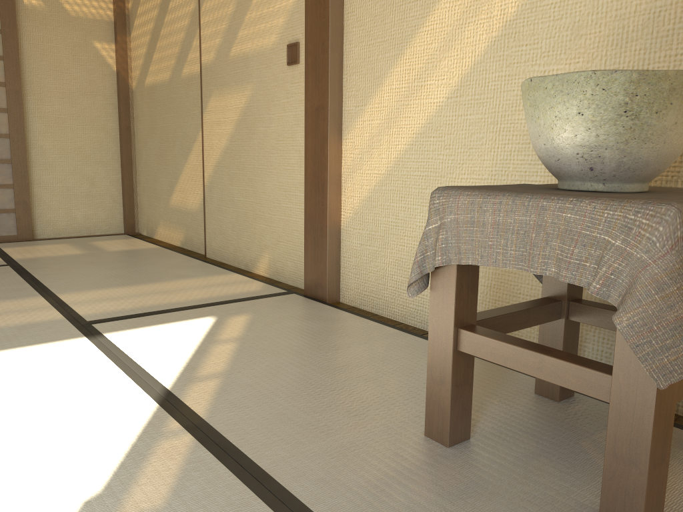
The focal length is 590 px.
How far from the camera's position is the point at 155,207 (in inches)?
182

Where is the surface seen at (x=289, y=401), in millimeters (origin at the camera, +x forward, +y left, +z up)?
(1597, 140, -394)

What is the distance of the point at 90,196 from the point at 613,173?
14.6 feet

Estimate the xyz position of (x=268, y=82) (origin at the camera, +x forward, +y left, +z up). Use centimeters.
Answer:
(308, 38, 90)

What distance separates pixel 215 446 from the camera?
4.42 ft

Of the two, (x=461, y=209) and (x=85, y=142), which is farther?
(x=85, y=142)

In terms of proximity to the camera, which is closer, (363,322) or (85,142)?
(363,322)

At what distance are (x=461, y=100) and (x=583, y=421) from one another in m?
1.13

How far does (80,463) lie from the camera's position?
4.15 feet

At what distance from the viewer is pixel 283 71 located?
2.95m

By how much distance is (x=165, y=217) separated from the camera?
4.48 meters

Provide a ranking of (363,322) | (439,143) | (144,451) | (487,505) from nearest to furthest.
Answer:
1. (487,505)
2. (144,451)
3. (439,143)
4. (363,322)

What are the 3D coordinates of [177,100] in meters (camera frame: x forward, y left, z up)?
(4.09, 1.13, 1.08)

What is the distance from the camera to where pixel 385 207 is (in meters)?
2.43

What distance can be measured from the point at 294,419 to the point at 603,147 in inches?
37.3

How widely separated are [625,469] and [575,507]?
167 millimetres

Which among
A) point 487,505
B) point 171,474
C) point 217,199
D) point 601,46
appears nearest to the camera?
point 487,505

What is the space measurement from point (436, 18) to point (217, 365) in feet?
4.67

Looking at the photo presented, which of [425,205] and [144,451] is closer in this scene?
[144,451]

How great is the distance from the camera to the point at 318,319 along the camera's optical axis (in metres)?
2.40

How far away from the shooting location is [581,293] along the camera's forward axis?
161cm

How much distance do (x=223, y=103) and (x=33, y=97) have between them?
6.14 ft

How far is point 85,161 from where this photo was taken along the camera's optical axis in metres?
4.71
